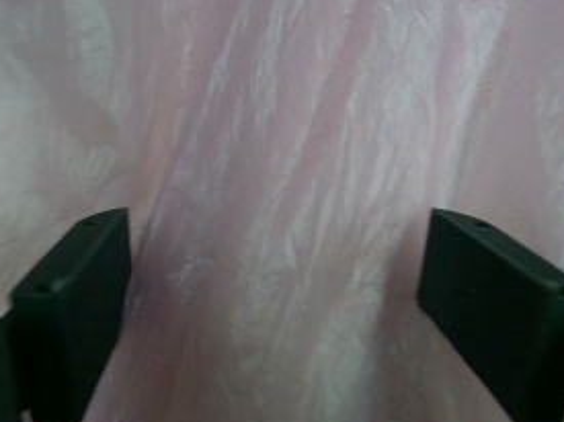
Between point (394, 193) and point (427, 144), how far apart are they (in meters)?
0.016

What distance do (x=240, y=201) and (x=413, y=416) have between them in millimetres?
62

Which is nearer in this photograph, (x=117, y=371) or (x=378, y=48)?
(x=117, y=371)

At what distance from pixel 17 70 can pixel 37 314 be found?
3.25 inches

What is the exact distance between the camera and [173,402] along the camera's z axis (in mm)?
102

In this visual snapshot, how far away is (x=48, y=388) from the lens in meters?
0.061

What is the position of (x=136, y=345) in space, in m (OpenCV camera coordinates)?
(-0.033, 0.030, 0.097)

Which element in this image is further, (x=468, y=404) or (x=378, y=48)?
(x=378, y=48)

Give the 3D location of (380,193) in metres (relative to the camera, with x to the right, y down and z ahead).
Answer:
(0.024, -0.004, 0.113)

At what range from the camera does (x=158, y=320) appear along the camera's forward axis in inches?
3.87

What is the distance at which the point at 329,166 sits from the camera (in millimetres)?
113

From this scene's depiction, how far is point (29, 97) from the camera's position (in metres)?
0.109

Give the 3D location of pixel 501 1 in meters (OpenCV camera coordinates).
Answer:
(0.059, -0.057, 0.126)

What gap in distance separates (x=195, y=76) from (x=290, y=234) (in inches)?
1.88

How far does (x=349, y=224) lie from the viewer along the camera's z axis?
11.1cm

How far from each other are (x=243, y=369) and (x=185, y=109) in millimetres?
66

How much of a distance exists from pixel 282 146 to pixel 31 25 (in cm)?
7.5

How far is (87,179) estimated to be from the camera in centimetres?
10.6

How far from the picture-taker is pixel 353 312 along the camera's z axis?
0.353ft

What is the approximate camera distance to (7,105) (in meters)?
0.109
